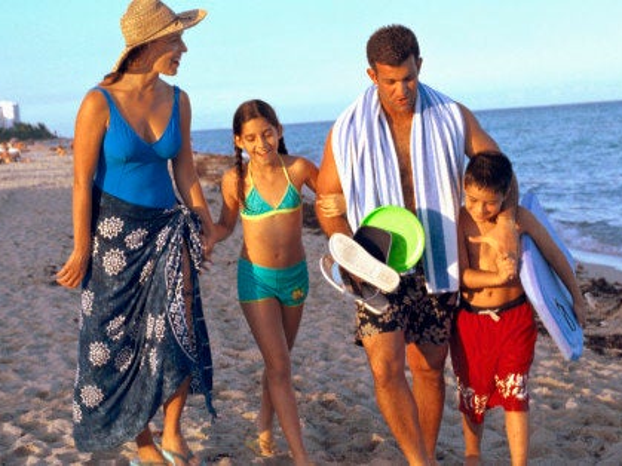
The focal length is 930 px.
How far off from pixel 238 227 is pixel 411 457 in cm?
1147

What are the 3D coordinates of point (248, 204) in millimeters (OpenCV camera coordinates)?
(-269, -125, 4022)

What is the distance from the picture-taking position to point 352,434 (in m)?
4.68

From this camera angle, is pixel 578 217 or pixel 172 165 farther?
pixel 578 217

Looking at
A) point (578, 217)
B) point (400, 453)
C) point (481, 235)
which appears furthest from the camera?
point (578, 217)

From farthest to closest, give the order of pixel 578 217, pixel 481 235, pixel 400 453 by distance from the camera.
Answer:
pixel 578 217
pixel 400 453
pixel 481 235

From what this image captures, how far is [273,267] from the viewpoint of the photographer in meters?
3.95

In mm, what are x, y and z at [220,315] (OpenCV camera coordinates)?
(-779, 709, 8014)

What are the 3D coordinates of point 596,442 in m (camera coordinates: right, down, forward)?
(1.39, 1.03, 4.67)

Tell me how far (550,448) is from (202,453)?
5.43 feet

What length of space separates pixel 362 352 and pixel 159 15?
3.74m

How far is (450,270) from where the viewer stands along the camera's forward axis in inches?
137

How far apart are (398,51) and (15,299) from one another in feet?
20.2

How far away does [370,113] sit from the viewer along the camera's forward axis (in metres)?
3.54

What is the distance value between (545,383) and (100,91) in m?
3.58

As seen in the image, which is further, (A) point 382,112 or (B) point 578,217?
(B) point 578,217

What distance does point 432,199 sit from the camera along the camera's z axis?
137 inches

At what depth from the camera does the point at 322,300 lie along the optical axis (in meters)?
8.95

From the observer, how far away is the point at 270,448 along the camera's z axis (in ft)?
14.1

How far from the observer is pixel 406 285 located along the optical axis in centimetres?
355

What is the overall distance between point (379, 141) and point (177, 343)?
3.67 feet

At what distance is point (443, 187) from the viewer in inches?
137
